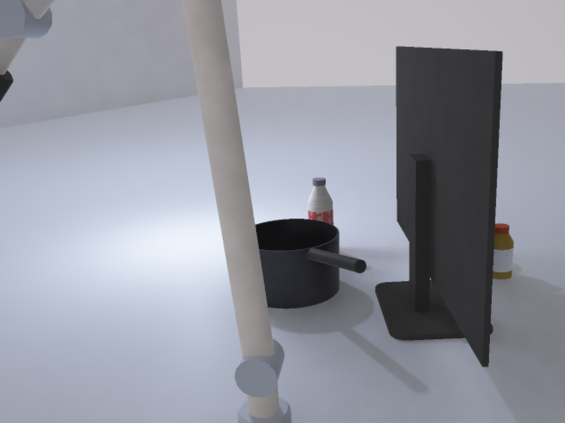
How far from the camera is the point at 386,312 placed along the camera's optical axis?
102.2 centimetres

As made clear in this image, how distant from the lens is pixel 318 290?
1086 mm

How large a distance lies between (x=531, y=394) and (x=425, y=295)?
0.850ft

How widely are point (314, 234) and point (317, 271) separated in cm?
16.4

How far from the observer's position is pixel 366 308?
3.484 ft

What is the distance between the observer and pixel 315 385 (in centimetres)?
83.6

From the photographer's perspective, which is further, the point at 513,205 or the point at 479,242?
the point at 513,205

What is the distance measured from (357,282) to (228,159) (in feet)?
2.046

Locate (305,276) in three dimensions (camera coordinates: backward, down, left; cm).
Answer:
(-106.5, 11.9, -4.1)

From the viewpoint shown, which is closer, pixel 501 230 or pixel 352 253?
pixel 501 230

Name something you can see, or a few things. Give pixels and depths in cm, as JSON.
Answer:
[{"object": "monitor", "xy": [446, 195], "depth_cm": 86.2}, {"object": "pot", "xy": [301, 267], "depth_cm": 105.9}]

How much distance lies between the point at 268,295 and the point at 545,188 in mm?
1105

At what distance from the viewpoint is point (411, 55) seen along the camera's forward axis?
1.057m

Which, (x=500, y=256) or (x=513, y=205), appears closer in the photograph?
(x=500, y=256)

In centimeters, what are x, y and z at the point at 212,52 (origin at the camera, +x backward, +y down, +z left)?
(-59.7, -16.4, 7.2)

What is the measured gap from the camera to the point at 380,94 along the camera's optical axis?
4894 mm

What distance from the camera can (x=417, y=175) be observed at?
0.948 m

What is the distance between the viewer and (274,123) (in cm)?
354.5
